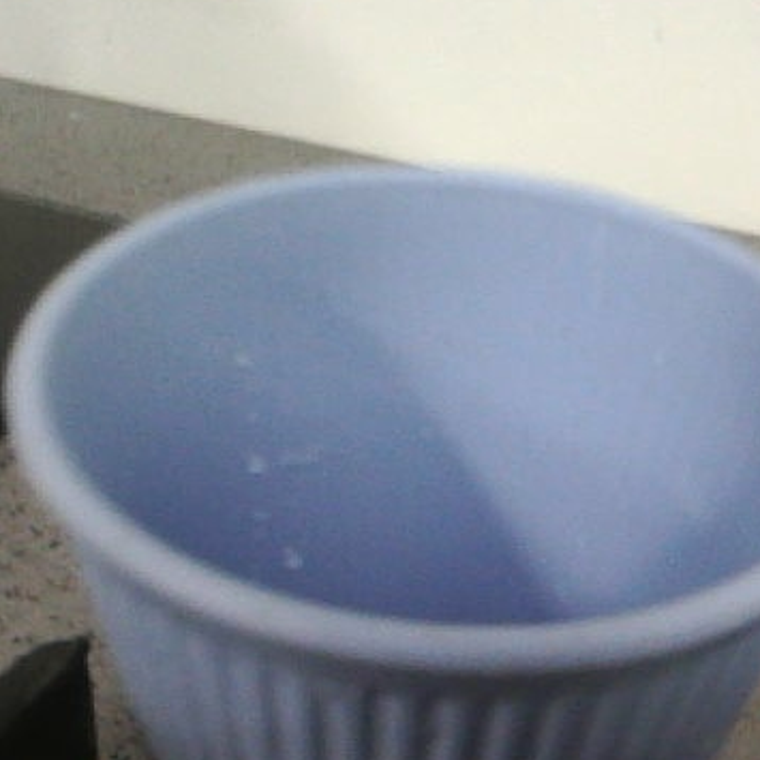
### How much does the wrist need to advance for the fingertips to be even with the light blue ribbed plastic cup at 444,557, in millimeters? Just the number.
32

